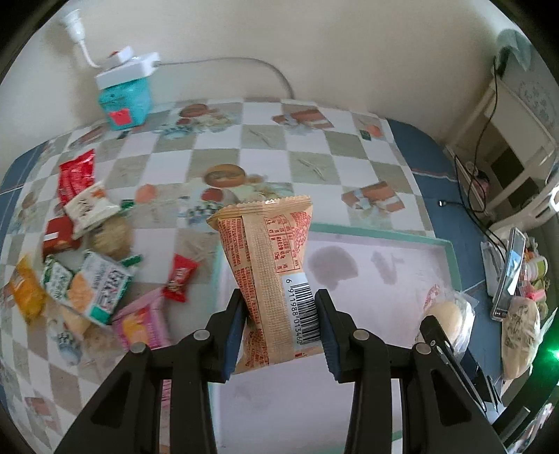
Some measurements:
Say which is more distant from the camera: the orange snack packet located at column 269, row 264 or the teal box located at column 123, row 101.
The teal box, I'd say.

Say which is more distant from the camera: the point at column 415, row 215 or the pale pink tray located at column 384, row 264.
The point at column 415, row 215, I'd say.

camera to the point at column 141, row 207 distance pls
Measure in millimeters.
Approximately 219 millimeters.

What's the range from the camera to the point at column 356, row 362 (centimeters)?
Roughly 6.5 centimeters.

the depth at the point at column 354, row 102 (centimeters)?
About 36.0 centimeters from the camera.

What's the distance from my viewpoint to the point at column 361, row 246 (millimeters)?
Roughly 234 millimeters from the viewpoint.

